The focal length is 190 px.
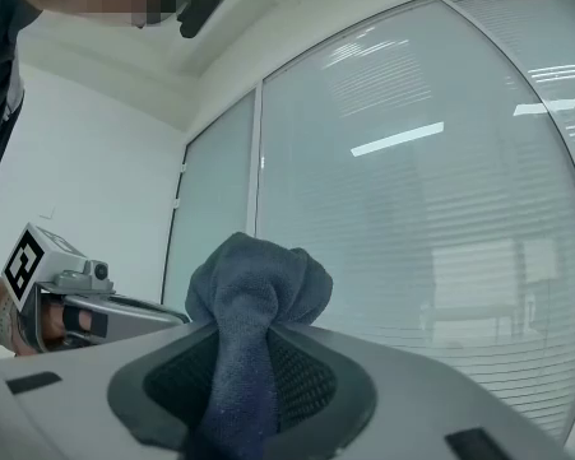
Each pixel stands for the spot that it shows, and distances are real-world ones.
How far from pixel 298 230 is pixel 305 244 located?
5.5cm

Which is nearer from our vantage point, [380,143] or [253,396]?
[253,396]

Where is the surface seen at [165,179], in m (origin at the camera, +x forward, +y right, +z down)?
(1.295, -0.960, -0.410)

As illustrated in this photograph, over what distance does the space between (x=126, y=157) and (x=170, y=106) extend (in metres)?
0.750

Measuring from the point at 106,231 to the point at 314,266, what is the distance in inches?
56.93

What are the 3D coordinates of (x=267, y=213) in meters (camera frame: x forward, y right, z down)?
(0.768, -0.080, -0.066)

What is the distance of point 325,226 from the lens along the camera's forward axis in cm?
61.9

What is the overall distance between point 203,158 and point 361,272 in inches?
47.64

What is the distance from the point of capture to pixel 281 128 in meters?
0.812

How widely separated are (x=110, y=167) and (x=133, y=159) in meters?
0.188

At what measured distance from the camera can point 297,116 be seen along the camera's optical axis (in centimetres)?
76.5

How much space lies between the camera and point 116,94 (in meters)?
0.995

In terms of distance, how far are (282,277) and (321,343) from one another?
41 millimetres

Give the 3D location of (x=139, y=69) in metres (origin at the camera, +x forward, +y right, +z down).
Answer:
(1.150, -1.336, -1.580)

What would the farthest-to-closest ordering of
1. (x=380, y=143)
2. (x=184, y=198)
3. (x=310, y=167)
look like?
(x=184, y=198) > (x=310, y=167) > (x=380, y=143)

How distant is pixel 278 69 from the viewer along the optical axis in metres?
0.898

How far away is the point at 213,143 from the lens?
116.4 cm

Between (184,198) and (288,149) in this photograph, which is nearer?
(288,149)

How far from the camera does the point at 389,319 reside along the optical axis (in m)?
0.463

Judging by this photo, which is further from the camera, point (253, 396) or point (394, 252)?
point (394, 252)

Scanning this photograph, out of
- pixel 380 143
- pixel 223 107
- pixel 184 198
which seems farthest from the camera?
pixel 184 198

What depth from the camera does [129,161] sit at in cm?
106.8

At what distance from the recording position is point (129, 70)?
3.514 ft
